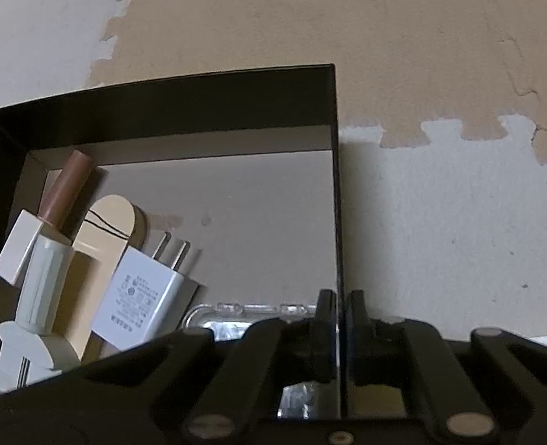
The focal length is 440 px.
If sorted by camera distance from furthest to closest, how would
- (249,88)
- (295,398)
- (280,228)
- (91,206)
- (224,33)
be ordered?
(224,33), (91,206), (280,228), (249,88), (295,398)

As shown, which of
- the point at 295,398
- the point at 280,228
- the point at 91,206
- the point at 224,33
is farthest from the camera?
the point at 224,33

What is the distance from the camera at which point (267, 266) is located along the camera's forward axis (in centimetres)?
21.9

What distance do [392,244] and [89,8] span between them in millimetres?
324

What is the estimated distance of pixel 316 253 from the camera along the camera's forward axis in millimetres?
216

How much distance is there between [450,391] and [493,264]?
0.160m

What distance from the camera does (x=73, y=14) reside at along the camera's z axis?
336mm

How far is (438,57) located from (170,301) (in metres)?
0.213

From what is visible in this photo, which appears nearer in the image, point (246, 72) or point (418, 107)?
point (246, 72)

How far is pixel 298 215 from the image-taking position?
22.5cm

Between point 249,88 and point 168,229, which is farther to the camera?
point 168,229

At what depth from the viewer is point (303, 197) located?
0.749 ft

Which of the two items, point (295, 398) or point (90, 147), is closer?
point (295, 398)

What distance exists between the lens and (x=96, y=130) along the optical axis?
0.743 ft

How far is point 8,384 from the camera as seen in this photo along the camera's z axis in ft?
0.629

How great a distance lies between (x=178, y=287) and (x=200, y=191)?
6.1 cm

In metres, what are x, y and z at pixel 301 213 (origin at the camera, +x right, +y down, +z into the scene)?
(0.014, -0.005, 0.225)

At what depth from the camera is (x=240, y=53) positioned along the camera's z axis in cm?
27.9

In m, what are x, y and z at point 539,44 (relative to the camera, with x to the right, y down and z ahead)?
(0.179, -0.121, 0.243)

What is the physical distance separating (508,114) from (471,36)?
0.066 meters

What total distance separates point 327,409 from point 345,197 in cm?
11.1

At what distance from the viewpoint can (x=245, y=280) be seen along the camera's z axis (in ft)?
0.716

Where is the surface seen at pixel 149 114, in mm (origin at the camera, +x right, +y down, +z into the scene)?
(-65, -53, 214)
